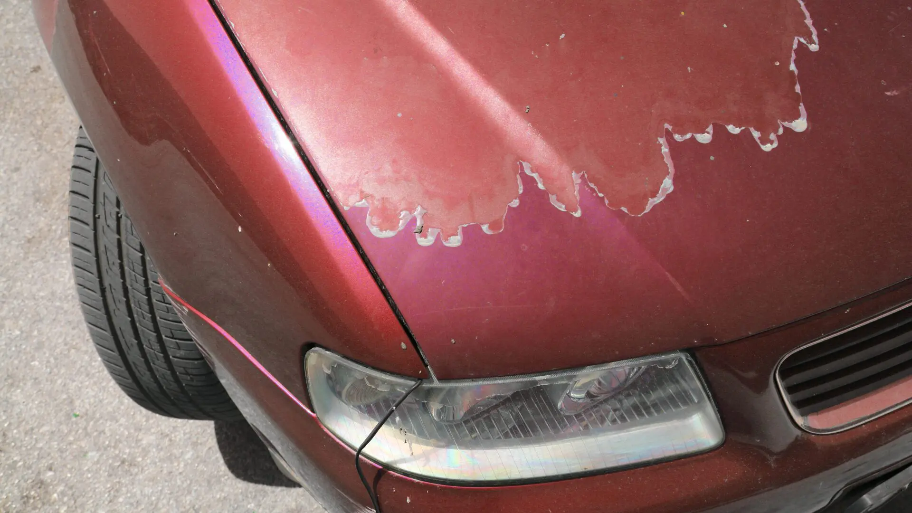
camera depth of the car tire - 1.59 metres
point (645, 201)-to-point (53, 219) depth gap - 0.82 metres
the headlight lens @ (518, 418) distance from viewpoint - 1.23 metres
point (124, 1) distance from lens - 1.32 metres
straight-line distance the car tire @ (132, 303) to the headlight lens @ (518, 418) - 0.68 metres
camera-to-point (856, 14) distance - 1.31 metres
